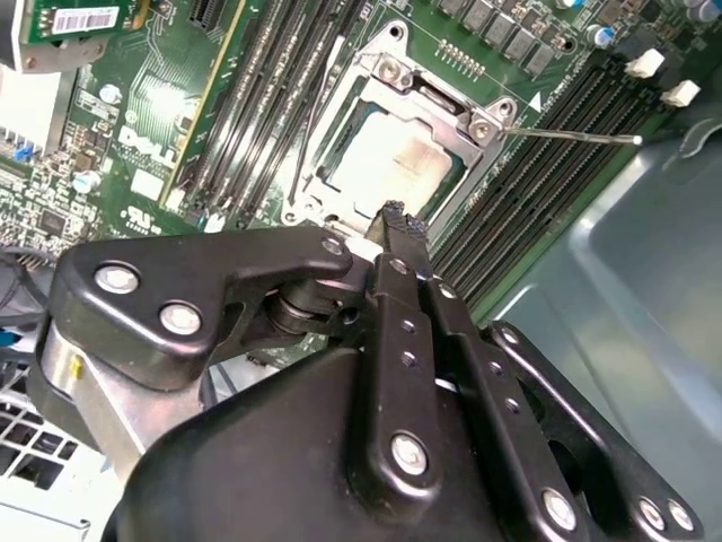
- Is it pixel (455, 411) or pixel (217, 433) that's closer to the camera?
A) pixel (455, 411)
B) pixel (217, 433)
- B
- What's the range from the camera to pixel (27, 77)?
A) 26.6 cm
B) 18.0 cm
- B
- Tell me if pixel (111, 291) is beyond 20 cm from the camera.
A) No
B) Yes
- A
